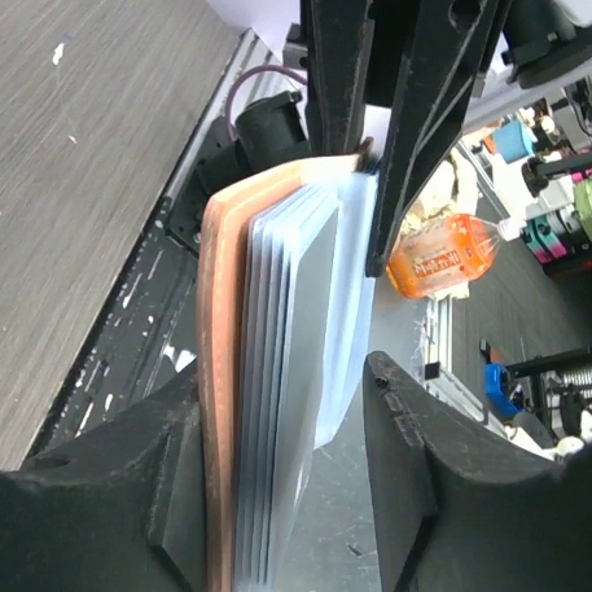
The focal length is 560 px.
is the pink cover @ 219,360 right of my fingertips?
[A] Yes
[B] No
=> [B]
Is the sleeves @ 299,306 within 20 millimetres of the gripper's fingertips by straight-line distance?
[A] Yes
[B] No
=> [B]
